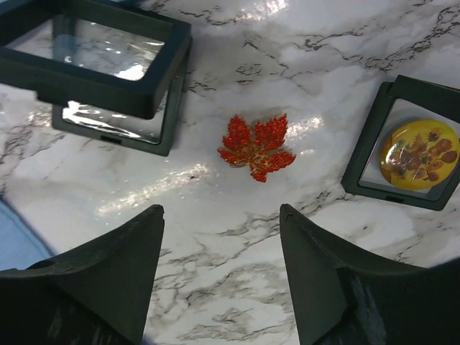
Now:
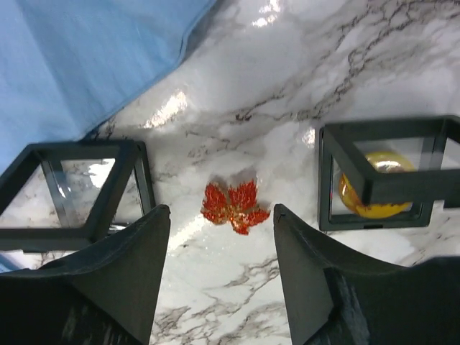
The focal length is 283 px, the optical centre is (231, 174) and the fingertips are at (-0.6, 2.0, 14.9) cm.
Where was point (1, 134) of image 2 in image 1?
out of view
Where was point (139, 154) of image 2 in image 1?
[185, 51]
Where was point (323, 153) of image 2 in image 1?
[378, 110]
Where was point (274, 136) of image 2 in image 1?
[336, 76]
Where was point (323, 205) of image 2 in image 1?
[356, 167]
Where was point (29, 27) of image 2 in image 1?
out of view
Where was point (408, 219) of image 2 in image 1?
[428, 199]
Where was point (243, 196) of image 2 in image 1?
[271, 136]
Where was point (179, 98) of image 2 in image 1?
out of view
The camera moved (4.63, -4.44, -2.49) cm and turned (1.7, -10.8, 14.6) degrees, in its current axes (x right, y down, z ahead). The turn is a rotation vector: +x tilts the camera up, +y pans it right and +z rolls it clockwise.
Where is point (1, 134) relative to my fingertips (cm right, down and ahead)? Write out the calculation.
Same point in image 1: out of view, so can't triangulate
Depth by eye ≈ 17.9 cm
Right of the camera ≈ -14.8 cm
Down from the camera ≈ -2.6 cm
Offset = (right, down, depth) − fingertips = (-14.8, -2.6, 17.9) − (-0.6, 2.0, 14.9) = (-14.2, -4.6, 3.0) cm
Between the fingers? no
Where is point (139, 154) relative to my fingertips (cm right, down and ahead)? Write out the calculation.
Same point in image 1: (185, 51)
Lens distortion: small
With the camera's turn undone = (185, 51) rotated by (-1.7, 10.8, -14.6) degrees = (211, 72)
Disparity in y = 72 − 154 = -82 px
Pixels from centre = 72 − 174 = -102 px
Depth = (focal length × move down − pixels from centre × move ahead) ÷ disparity = (283 × (-4.44) − (-102) × (-2.49)) ÷ (-82) = (-1256.52 − 253.98) ÷ (-82) = -1510.5 ÷ (-82) = 18.4 cm
Right of the camera ≈ -6.1 cm
Down from the camera ≈ -1.2 cm
Offset = (right, down, depth) − fingertips = (-6.1, -1.2, 18.4) − (-0.6, 2.0, 14.9) = (-5.5, -3.2, 3.5) cm
Between the fingers? no
